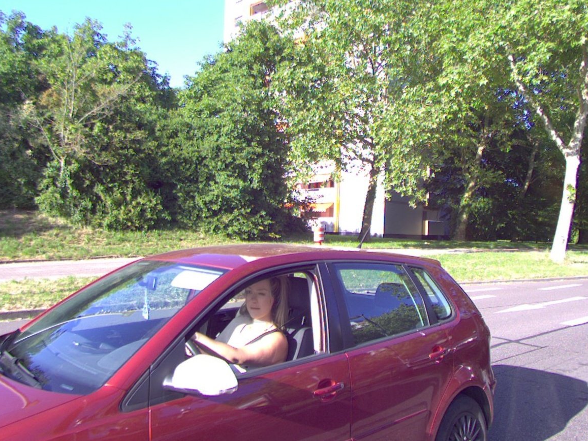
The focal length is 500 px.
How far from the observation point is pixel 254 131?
76.4 ft

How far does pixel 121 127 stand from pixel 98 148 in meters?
2.67

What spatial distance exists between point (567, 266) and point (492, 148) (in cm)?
2250

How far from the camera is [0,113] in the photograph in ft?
67.5

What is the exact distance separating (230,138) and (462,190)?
26.1 meters

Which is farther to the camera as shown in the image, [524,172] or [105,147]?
[524,172]

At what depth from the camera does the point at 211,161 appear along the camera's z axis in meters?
22.4

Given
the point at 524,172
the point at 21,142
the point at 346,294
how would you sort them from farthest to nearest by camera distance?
1. the point at 524,172
2. the point at 21,142
3. the point at 346,294

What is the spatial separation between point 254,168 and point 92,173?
695 centimetres

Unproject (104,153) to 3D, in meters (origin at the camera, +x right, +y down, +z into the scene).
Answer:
(-7.19, -2.44, 18.88)

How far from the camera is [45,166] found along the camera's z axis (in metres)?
18.9

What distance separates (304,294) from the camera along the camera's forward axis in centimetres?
412

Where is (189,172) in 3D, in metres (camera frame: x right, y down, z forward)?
(-4.65, -2.02, 22.27)

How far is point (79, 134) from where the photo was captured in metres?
18.9

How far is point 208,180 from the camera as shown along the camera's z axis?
22.5m

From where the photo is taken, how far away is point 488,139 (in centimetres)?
4158

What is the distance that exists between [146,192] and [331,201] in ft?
98.3

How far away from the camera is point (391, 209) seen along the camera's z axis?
46017mm

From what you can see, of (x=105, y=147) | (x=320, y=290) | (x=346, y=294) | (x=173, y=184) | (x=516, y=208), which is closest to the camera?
(x=320, y=290)

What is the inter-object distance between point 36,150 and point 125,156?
3.39 meters

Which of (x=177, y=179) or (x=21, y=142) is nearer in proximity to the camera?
(x=21, y=142)

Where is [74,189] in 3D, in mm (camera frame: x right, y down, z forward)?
(-8396, -1153, 19026)

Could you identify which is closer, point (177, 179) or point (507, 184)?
point (177, 179)
